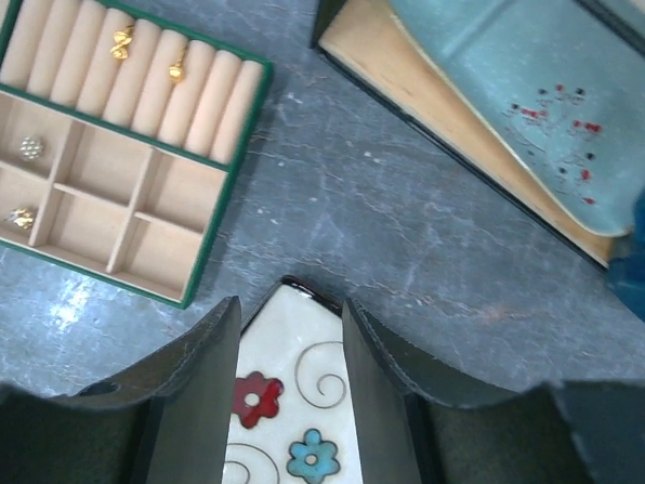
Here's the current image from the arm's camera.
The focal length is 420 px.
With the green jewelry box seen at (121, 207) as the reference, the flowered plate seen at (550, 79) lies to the right in the picture.
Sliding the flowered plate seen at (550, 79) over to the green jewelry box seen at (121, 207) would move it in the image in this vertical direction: down.
